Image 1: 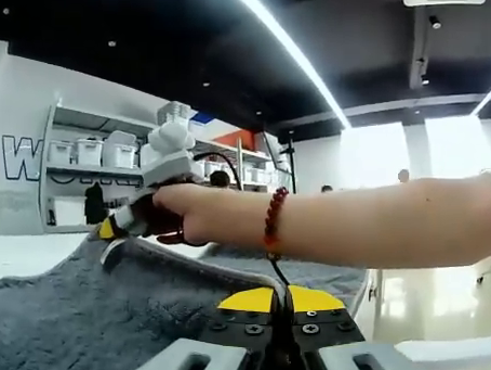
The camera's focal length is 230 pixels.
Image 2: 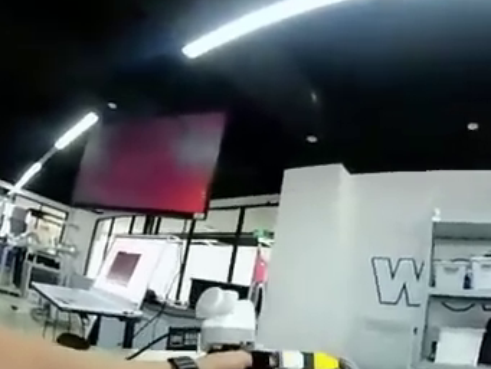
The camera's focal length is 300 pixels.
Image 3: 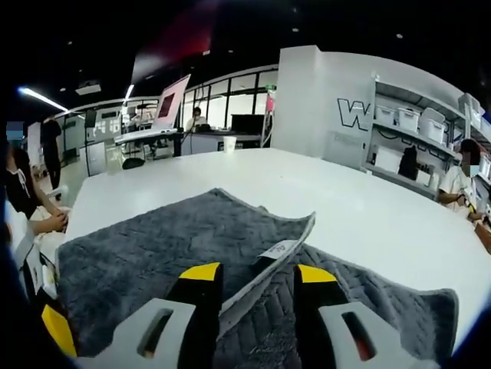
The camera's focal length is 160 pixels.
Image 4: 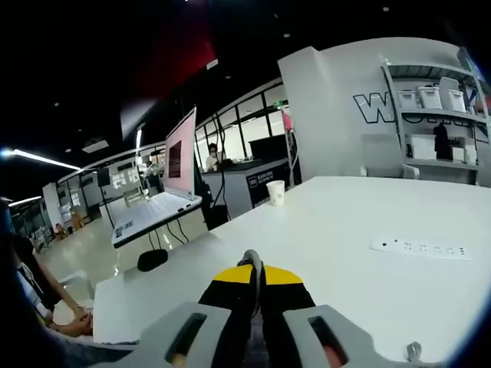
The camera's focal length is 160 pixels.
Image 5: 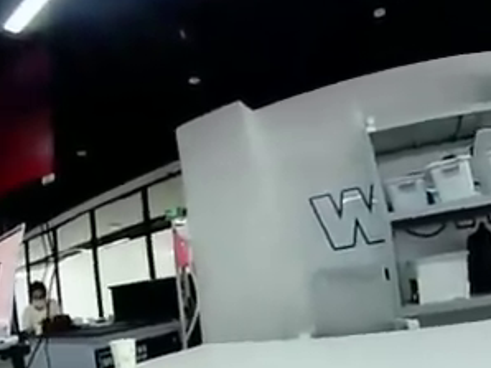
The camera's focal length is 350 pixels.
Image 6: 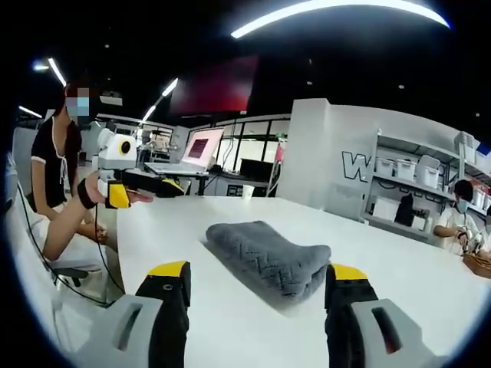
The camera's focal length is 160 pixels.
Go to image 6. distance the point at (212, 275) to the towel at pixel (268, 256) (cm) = 10
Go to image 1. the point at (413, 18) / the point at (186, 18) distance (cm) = 281
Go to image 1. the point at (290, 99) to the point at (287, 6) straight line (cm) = 233
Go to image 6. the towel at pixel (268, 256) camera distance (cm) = 25
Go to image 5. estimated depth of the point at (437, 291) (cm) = 190
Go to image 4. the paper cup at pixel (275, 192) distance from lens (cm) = 61
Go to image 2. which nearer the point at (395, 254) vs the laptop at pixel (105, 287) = laptop at pixel (105, 287)
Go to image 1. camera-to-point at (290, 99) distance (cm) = 429
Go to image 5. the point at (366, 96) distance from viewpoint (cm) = 285
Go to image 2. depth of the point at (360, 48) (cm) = 208
